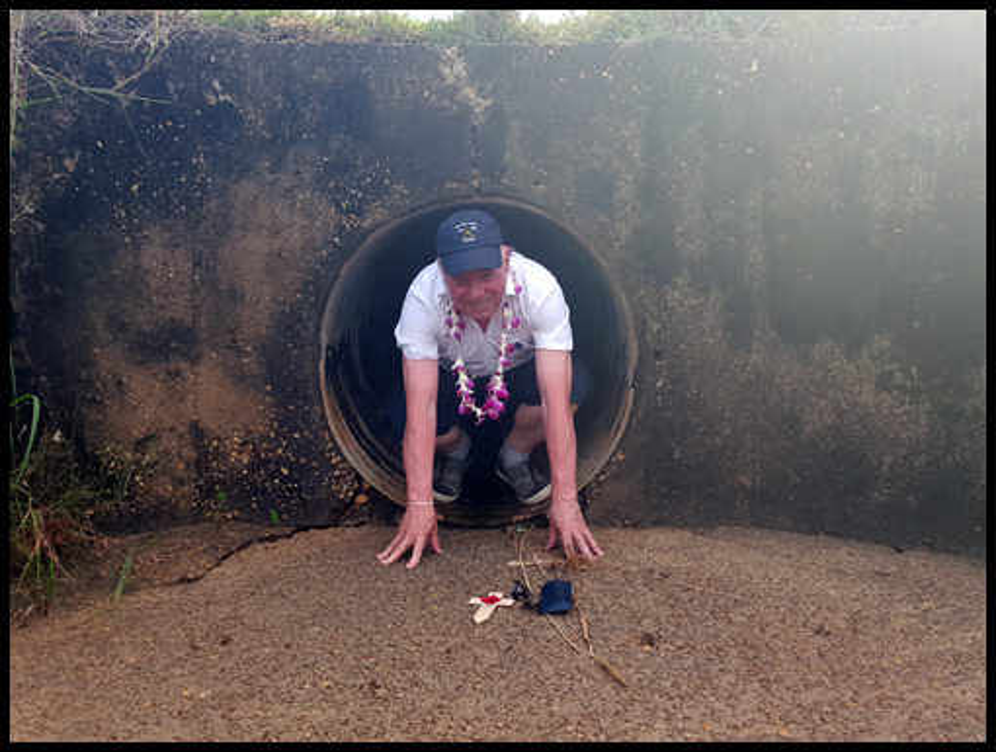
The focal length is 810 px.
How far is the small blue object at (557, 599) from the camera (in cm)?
291.6
